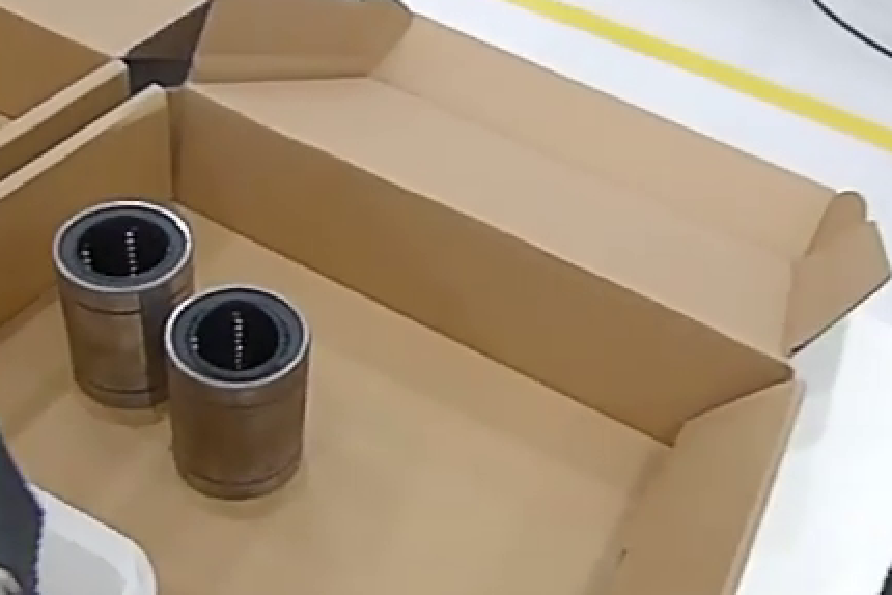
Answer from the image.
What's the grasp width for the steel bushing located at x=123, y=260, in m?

0.042 m

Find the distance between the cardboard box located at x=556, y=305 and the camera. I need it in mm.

457 mm

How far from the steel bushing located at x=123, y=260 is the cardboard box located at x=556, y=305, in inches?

7.3 in

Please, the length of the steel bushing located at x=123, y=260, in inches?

3.4 in

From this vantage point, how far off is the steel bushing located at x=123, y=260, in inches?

16.1 in

